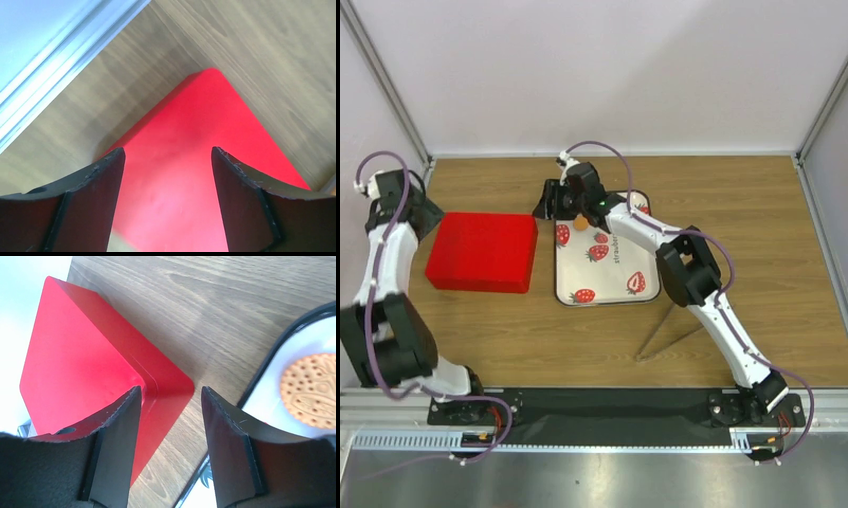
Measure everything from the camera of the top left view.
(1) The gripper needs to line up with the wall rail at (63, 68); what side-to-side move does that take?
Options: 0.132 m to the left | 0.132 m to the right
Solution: 0.132 m to the left
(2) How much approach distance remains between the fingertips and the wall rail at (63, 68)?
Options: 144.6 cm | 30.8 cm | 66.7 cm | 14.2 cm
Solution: 14.2 cm
